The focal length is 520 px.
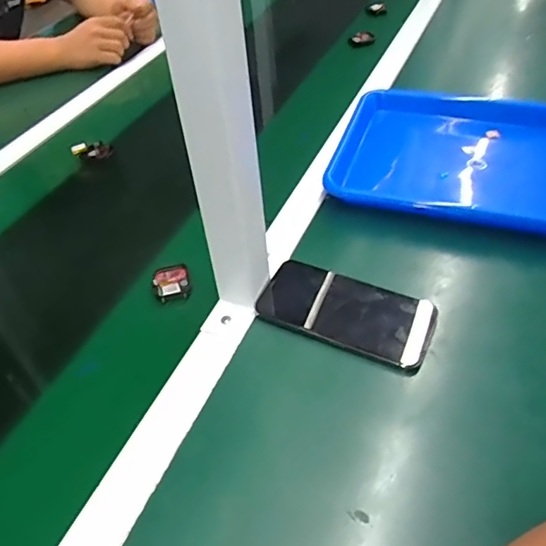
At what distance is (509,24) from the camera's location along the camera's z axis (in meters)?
1.192

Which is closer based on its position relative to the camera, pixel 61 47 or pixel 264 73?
pixel 61 47

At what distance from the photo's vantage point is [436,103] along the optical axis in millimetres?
695

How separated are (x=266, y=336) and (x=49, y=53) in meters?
0.684

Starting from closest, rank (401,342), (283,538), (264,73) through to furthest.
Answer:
1. (283,538)
2. (401,342)
3. (264,73)

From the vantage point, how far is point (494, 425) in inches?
16.18

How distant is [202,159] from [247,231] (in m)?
0.073

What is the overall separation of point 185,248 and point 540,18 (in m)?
0.995

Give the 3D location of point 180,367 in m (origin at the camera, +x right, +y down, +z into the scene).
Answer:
(-0.081, 0.084, 0.459)

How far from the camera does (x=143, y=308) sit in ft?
1.673

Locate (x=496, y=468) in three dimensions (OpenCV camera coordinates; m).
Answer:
(0.166, 0.145, 0.388)

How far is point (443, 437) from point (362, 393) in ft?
0.231

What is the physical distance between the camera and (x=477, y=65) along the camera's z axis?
135.8cm

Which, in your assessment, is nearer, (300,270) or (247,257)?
(247,257)

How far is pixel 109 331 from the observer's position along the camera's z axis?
495 millimetres

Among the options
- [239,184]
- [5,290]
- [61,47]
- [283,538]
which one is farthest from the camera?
[61,47]

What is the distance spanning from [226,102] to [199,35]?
0.154 ft

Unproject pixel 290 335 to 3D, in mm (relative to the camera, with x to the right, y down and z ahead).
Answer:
(16, 57, 476)

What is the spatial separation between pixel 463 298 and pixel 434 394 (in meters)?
0.111

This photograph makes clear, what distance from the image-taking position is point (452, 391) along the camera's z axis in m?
0.430

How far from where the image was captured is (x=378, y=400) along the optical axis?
0.426 m

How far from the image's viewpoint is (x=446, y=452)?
39.6 cm
